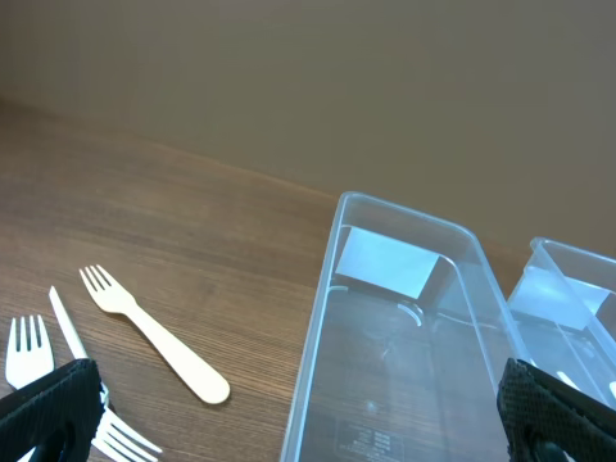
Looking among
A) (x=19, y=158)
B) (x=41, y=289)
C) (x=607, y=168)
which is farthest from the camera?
(x=607, y=168)

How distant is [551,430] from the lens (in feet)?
0.251

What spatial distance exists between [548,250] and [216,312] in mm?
333

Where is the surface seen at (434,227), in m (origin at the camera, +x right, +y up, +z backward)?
(0.120, 0.003, -0.397)

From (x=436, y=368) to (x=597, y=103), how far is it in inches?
16.61

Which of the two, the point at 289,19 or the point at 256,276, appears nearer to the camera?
the point at 256,276

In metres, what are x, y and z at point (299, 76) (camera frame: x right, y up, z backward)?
(-0.011, 0.208, -0.559)

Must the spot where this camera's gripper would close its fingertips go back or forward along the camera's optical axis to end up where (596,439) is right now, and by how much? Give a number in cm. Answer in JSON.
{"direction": "back", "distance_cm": 3.0}

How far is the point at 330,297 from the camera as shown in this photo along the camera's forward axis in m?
0.413

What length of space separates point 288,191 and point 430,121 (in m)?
0.219

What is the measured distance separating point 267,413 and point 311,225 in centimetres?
28.2

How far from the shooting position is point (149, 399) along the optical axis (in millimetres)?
268

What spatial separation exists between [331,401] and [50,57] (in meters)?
0.600

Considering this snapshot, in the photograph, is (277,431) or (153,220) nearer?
(277,431)

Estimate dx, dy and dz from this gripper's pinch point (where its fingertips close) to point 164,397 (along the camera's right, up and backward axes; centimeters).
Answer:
(-9.2, -7.6, -17.8)

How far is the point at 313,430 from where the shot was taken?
28.2 cm

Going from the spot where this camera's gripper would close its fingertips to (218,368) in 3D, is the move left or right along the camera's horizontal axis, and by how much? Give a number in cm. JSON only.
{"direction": "left", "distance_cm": 6.3}

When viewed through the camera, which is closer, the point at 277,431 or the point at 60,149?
the point at 277,431

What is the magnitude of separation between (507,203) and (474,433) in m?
0.393

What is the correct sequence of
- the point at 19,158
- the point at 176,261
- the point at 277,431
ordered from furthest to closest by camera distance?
the point at 19,158 > the point at 176,261 > the point at 277,431

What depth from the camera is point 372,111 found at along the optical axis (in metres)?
0.571

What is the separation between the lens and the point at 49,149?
1.700 ft

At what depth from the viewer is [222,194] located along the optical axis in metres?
0.539

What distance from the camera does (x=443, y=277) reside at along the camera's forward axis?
41.1 centimetres

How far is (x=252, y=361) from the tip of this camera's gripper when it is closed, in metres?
0.237

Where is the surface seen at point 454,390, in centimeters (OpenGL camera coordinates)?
(12.3, -13.4, -34.9)

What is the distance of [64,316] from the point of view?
0.996ft
